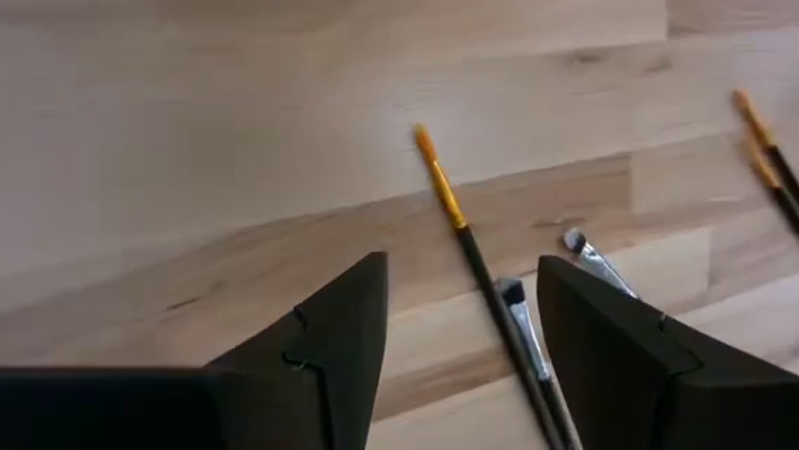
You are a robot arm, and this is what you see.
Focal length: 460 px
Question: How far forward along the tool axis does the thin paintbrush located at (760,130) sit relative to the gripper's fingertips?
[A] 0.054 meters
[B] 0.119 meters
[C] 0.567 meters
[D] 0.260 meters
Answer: [B] 0.119 meters

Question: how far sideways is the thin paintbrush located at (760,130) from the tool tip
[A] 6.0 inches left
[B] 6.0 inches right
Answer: [B] 6.0 inches right

